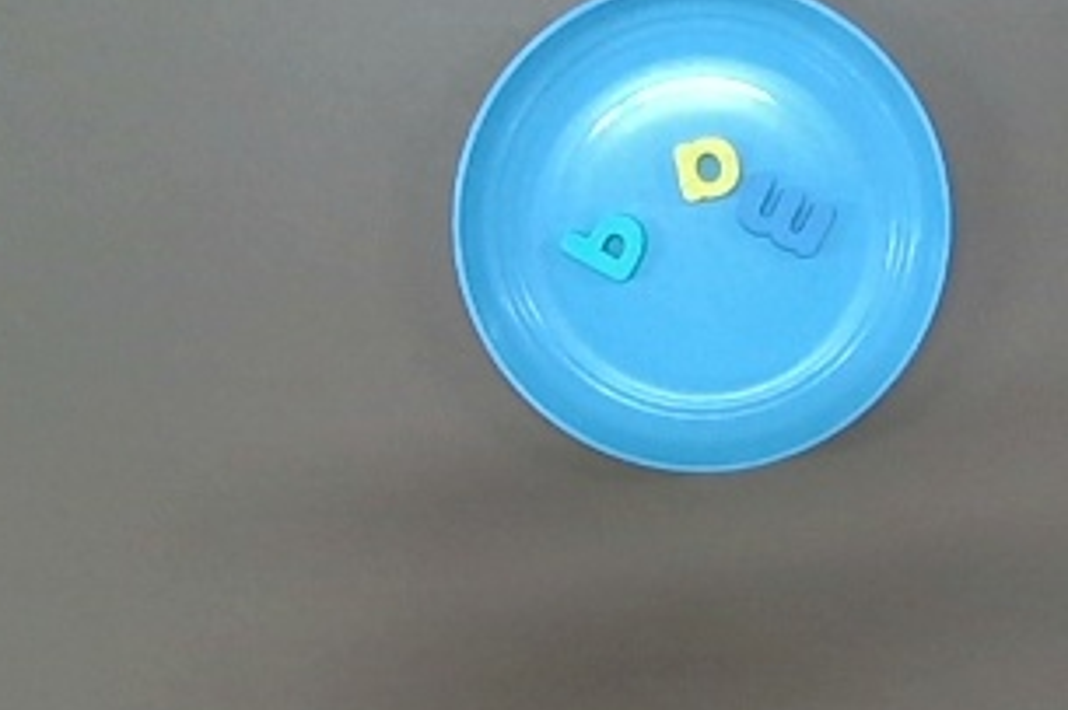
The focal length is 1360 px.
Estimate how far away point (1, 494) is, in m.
0.58
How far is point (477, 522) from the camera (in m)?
0.59
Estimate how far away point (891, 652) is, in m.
0.60
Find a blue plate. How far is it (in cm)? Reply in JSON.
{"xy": [698, 190], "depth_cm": 55.0}
